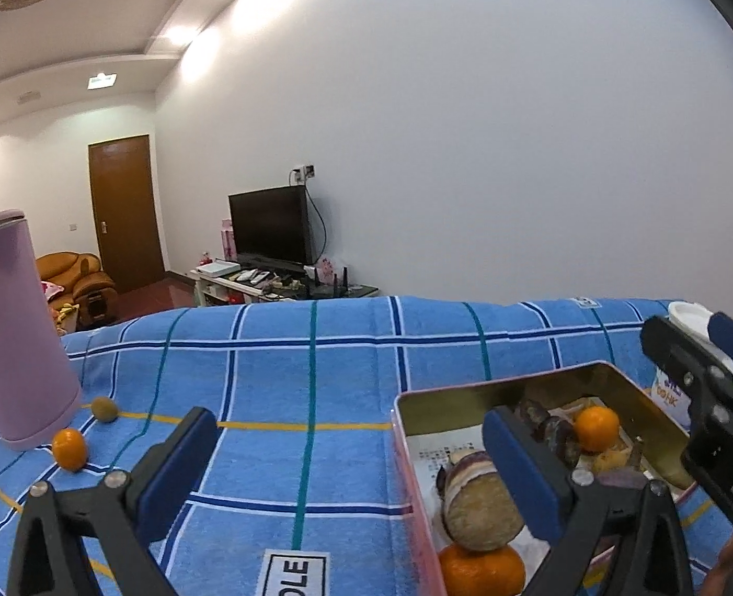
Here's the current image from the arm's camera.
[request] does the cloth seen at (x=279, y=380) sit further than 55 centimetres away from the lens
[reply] no
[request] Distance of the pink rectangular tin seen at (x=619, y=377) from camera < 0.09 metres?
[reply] no
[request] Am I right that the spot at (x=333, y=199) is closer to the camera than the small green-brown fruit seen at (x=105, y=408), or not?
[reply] no
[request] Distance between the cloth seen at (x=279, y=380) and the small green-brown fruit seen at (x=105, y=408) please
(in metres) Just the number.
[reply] 0.184
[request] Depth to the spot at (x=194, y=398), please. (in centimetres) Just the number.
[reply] 24.9
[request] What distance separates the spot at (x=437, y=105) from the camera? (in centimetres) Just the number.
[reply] 115.0
